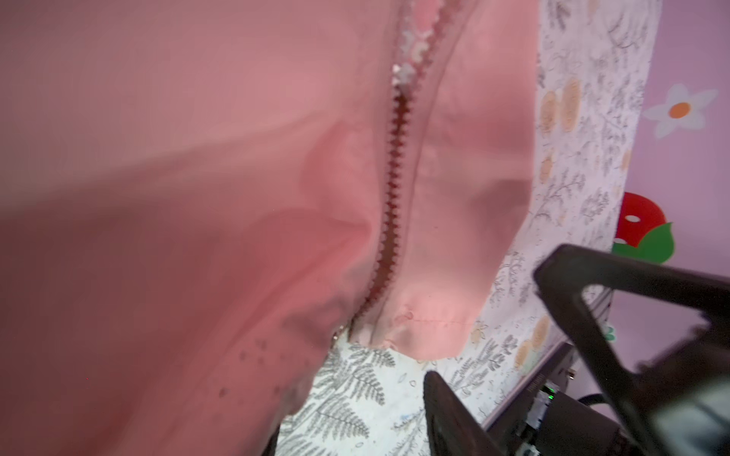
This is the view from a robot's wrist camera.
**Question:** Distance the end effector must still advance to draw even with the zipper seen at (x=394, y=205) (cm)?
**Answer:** 2.8 cm

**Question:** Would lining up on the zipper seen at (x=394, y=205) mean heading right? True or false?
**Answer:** True

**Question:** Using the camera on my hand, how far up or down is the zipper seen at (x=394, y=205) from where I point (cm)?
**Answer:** 5.6 cm up

